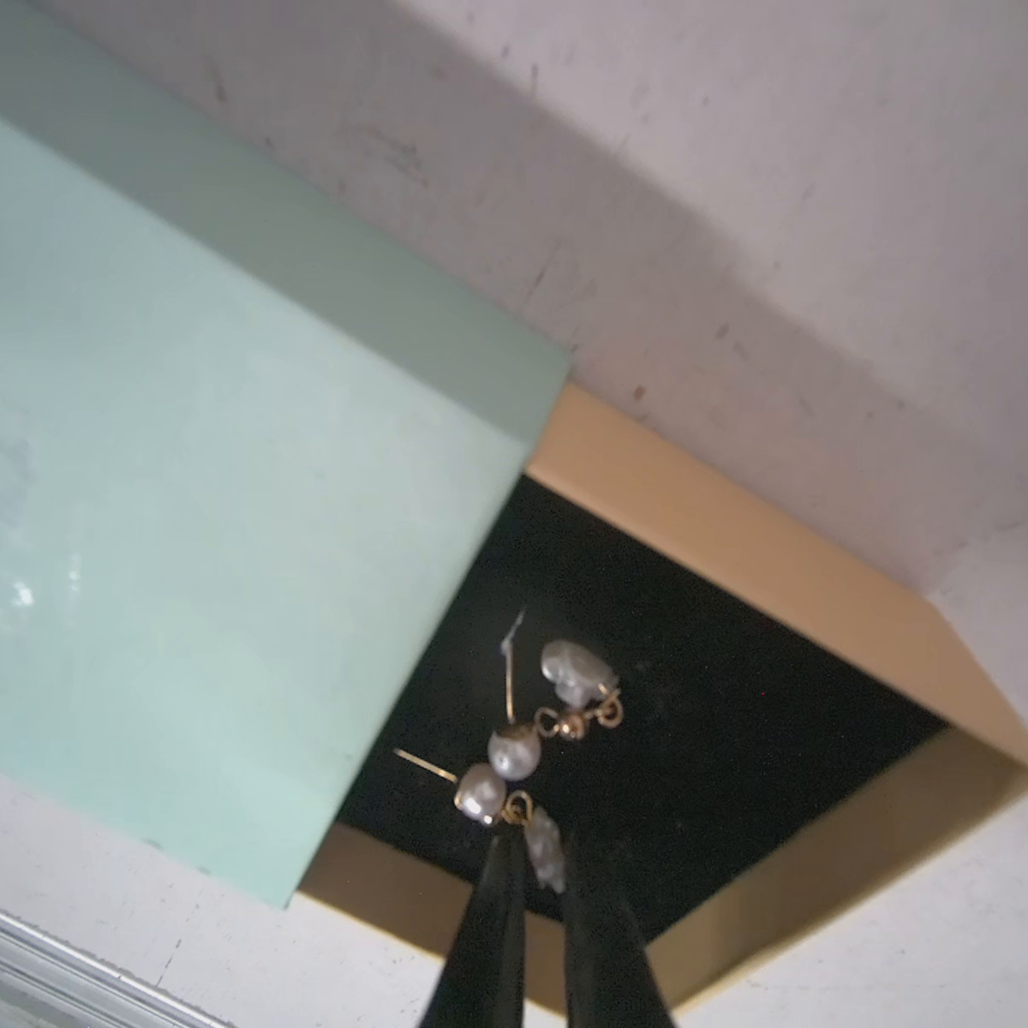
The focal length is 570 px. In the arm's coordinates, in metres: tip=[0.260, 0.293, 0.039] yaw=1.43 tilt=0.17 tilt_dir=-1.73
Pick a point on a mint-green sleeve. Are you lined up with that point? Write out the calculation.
Mint-green sleeve: pixel (87, 400)
Where the gripper would land: (526, 776)
Gap right in the image ≈ -0.048 m
Gap up in the image ≈ 0.071 m
Image right, in the arm's axes = (cos(yaw), sin(yaw)) = (cos(1.43), sin(1.43)) = (0.140, 0.990)
Image up, in the arm's axes = (-sin(yaw), cos(yaw)) = (-0.990, 0.140)
Move = gap right * image right + gap up * image up = -0.048 * (0.140, 0.990) + 0.071 * (-0.990, 0.140) = (-0.077, -0.038) m
Target = tip + move = (0.260, 0.293) + (-0.077, -0.038) = (0.183, 0.255) m
Length of the move = sqrt((-0.077)^2 + (-0.038)^2) = 0.086 m
Lined up (within 0.02 m)? 0.086 >= 0.02, so no
